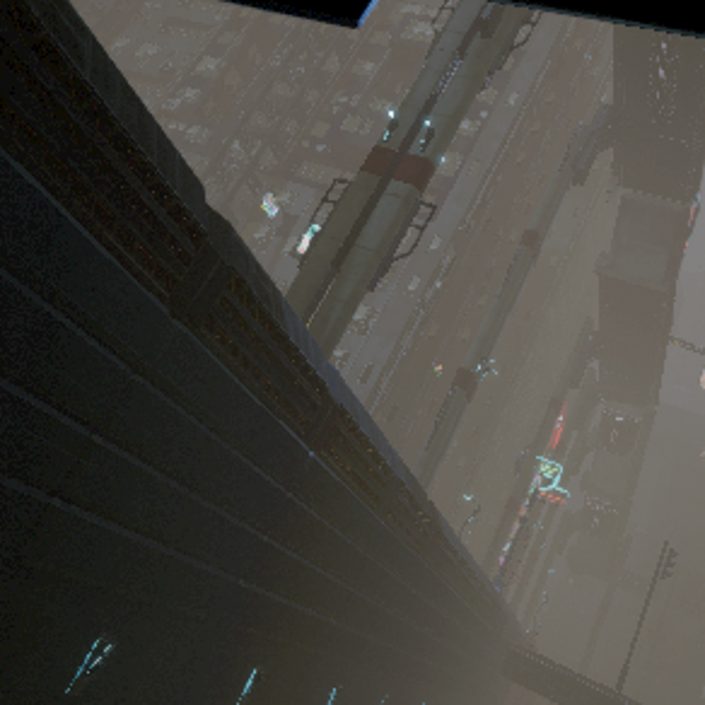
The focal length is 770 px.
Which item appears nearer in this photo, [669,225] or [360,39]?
[669,225]

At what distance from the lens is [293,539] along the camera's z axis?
1709 centimetres

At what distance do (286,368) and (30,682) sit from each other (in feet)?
21.2

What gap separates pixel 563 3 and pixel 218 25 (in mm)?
65128

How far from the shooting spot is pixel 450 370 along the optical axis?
55227mm

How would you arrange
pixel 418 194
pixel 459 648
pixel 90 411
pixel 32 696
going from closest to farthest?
pixel 90 411 → pixel 32 696 → pixel 418 194 → pixel 459 648

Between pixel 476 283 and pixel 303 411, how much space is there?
37.6 m

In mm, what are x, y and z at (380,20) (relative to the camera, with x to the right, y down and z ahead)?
(2143, -24571, 55698)

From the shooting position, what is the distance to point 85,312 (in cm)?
994

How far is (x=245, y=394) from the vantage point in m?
13.6

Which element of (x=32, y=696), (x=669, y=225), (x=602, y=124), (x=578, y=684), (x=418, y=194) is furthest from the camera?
(x=669, y=225)

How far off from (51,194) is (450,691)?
3427 cm

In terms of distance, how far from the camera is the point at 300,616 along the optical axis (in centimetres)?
1879

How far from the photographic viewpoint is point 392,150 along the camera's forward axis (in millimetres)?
24263

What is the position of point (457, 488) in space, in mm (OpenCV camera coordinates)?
(8935, 11164, 64365)

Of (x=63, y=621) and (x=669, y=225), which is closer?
(x=63, y=621)

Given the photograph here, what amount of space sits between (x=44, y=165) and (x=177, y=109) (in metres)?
50.8

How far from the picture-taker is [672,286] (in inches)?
2119

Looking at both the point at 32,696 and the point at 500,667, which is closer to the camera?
the point at 32,696

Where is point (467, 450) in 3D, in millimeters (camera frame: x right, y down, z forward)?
(9943, 8154, 65551)

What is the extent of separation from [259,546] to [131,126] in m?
8.79

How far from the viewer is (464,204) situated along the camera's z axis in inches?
1829

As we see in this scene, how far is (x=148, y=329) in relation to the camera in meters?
11.0
